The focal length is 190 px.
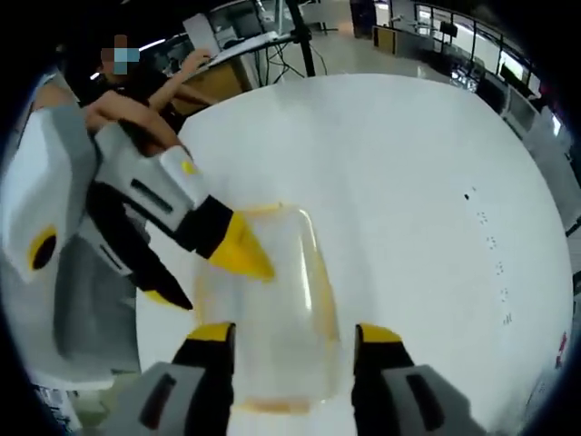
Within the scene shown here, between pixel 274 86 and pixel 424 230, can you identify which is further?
pixel 274 86

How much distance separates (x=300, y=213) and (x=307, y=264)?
70 millimetres

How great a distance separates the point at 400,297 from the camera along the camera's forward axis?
0.182 metres

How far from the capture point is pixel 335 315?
190mm

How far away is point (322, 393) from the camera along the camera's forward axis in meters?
0.154

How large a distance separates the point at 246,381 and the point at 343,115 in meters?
0.468

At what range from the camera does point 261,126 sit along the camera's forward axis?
351mm

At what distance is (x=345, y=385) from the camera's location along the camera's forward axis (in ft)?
0.504

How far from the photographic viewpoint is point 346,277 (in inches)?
8.07

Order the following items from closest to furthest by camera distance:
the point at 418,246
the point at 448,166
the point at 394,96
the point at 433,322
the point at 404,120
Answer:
the point at 433,322, the point at 418,246, the point at 448,166, the point at 404,120, the point at 394,96

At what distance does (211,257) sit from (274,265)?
0.140 meters

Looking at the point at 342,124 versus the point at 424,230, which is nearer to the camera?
the point at 424,230

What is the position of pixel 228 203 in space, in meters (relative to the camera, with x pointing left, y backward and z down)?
(0.096, -0.279, -0.044)

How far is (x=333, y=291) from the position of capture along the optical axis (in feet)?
0.662

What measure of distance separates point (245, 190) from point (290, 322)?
198 mm

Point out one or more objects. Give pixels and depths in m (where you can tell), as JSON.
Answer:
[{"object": "container", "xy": [277, 318], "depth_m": 0.200}, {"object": "person", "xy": [136, 77]}]

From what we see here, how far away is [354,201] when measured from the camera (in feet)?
0.793

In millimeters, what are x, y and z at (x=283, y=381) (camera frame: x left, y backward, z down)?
(9, -168, 167)
